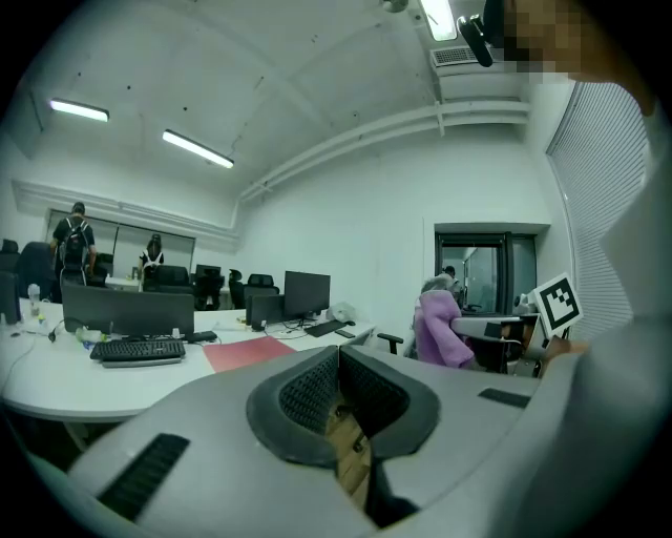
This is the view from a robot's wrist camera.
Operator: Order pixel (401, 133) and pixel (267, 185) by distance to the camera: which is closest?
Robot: pixel (401, 133)
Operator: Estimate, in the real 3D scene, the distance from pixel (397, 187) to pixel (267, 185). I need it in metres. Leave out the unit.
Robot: 2.42
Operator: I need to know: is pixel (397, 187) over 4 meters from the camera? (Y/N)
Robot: N
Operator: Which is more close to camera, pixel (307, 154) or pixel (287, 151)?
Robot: pixel (307, 154)
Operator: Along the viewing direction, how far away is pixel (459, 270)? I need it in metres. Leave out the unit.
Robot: 1.53
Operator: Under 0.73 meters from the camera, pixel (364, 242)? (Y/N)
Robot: N
